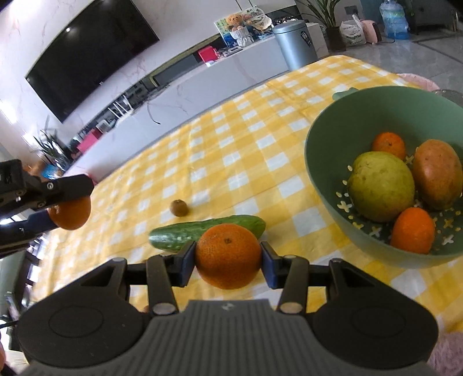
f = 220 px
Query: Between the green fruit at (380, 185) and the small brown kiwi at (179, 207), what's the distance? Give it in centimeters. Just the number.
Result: 25.4
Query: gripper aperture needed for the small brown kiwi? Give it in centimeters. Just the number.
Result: 2.9
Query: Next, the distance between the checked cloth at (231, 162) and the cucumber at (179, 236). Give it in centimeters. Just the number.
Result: 15.4
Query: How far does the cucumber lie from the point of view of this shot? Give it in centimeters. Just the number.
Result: 24.3
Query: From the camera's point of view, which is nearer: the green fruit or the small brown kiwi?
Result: green fruit
